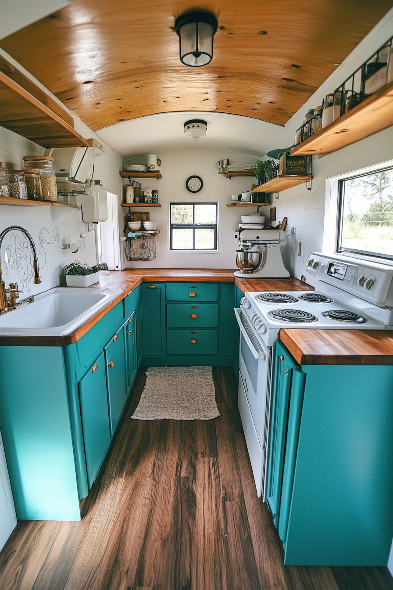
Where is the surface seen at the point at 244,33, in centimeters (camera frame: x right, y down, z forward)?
(24, -128, 162)

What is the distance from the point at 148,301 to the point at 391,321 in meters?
2.25

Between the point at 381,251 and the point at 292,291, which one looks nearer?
the point at 381,251

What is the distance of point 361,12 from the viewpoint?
4.65 ft

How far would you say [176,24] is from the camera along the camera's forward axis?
158 centimetres

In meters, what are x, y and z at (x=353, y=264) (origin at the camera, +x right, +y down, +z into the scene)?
(0.82, -0.16, 1.74)

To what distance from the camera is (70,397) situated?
1.48m

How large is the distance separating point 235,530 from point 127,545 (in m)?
0.51

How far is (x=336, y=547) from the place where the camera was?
1.39 m

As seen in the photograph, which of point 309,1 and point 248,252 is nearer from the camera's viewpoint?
point 309,1

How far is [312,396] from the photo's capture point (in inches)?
49.1

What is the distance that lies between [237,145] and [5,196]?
9.23 feet

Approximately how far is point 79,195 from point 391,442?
8.27 feet

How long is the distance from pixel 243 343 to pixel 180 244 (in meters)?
2.16

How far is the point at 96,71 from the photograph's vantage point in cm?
196

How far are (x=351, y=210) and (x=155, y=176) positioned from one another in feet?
7.84

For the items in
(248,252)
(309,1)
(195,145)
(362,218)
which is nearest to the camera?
(309,1)

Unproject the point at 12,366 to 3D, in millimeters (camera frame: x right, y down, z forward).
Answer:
(-802, 313, 1448)

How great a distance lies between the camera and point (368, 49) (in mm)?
1610

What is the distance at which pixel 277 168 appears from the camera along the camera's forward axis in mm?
2766

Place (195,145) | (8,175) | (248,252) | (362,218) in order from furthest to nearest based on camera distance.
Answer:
(195,145)
(248,252)
(362,218)
(8,175)

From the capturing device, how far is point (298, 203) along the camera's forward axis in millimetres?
2887
